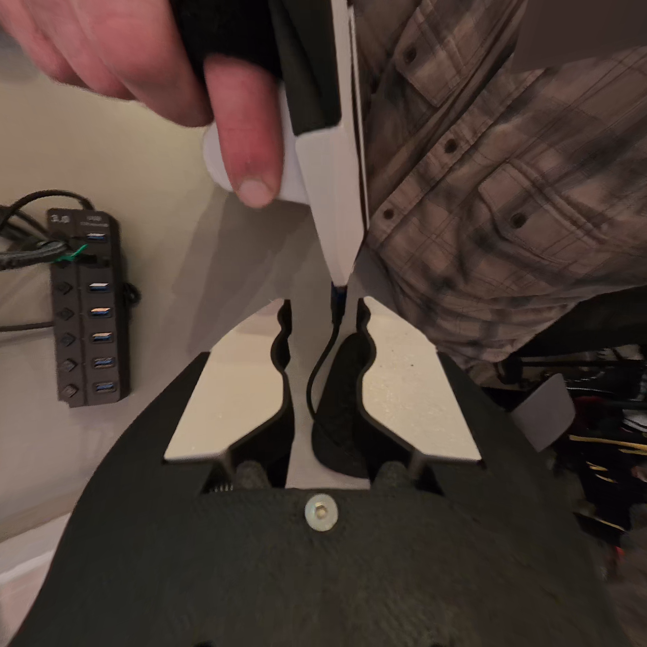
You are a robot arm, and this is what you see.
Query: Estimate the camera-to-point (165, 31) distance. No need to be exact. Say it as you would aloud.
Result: Three inches.
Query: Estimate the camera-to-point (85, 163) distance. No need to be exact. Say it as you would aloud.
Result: Eleven inches.
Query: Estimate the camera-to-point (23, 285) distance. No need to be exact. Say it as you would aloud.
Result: Ten inches.
